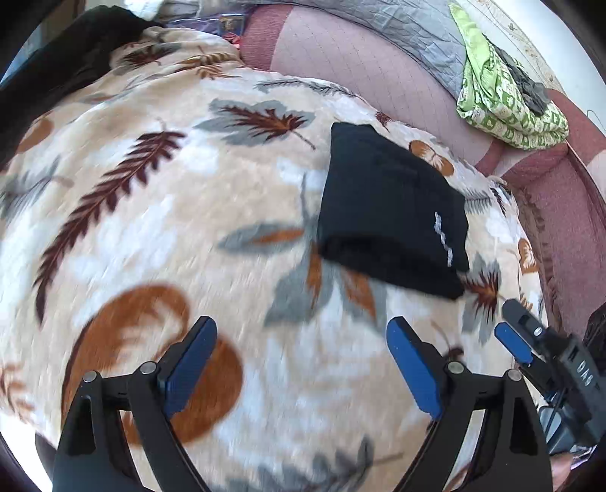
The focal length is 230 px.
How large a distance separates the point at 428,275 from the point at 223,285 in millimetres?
186

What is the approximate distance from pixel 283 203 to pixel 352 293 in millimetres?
102

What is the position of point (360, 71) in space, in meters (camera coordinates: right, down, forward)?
(0.132, -0.403, 0.388)

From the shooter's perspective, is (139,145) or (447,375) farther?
(139,145)

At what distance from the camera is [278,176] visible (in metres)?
0.224

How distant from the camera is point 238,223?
0.188m

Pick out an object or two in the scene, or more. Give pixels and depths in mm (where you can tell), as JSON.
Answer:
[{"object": "grey quilted cover", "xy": [416, 27]}, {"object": "pink bedsheet", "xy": [360, 56], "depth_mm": 361}, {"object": "black pants", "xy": [390, 211], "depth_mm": 188}]

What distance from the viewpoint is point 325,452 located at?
121 mm

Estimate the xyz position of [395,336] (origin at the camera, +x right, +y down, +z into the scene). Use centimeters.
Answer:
(4.5, 3.9, 9.8)

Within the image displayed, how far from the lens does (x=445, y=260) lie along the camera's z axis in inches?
7.67

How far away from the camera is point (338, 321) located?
0.178 metres

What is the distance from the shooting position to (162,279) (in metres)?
0.146

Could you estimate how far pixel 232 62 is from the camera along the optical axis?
1.179 ft

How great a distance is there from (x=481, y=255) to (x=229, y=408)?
39.1cm

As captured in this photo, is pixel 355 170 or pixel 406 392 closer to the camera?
pixel 406 392

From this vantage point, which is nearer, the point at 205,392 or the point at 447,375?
the point at 447,375

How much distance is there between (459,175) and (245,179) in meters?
0.455

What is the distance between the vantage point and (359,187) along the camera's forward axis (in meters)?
0.193
